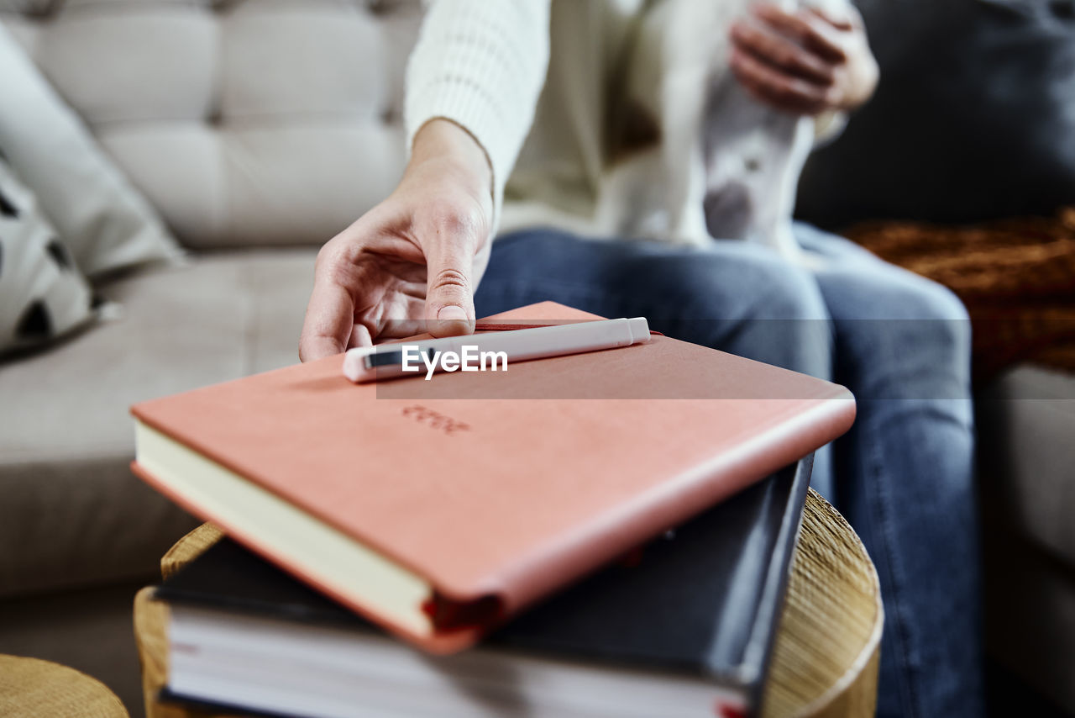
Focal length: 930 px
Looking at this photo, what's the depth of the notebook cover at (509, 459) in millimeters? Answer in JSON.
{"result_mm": 278}

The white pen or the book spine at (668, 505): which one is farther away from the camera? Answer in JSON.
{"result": "white pen"}

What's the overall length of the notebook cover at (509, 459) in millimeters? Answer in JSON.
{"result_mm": 217}

